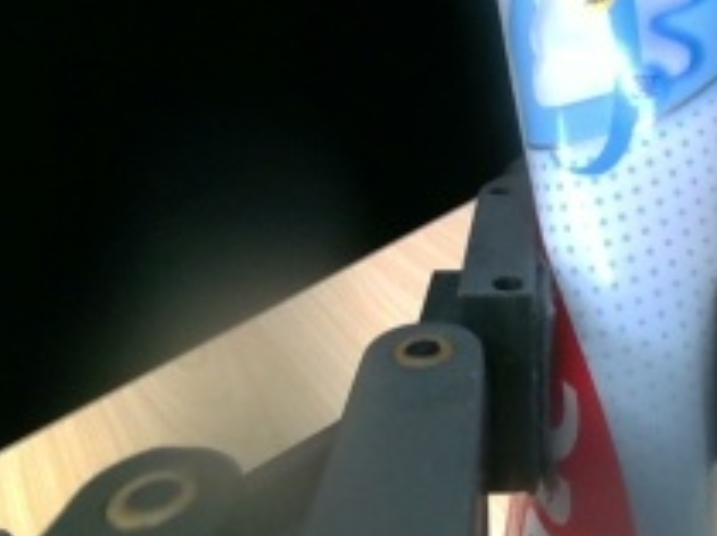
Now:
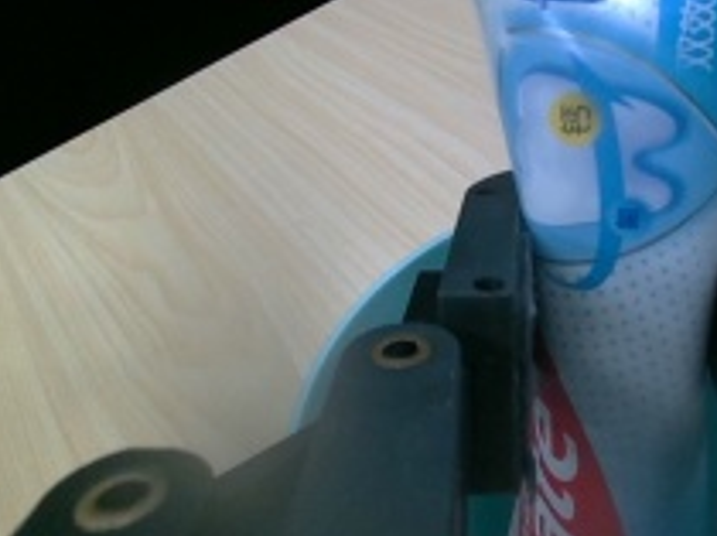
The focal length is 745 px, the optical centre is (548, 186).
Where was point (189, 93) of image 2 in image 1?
[285, 313]
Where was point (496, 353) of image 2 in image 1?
on the gripper
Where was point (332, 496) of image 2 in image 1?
on the gripper
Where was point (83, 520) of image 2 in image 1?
on the gripper
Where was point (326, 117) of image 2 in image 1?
hidden
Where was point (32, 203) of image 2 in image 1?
[149, 412]
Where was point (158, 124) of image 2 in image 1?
[259, 342]
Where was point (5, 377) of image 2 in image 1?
out of view
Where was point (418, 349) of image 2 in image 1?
on the gripper
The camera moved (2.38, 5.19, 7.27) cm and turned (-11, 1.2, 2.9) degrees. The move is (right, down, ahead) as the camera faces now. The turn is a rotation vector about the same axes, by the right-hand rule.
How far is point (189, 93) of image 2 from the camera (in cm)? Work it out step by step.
Same point in image 1: (285, 313)
Lens distortion: small
Corrected for the turn = (285, 313) rotated by (11, -1.2, -2.9) degrees = (275, 183)
Parallax in y = 183 - 93 = 90 px
Pixels from centre = 183 - 186 = -3 px
Depth = (focal length * move down - pixels from centre * move ahead) / parallax = (745 * 5.19 - (-3) * 7.27) / 90 = (3866.55 - (-21.81)) / 90 = 3888.36 / 90 = 43.2 cm
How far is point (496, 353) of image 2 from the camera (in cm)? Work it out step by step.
Same point in image 1: it moves with the camera, so can't triangulate
Depth ≈ 7.3 cm
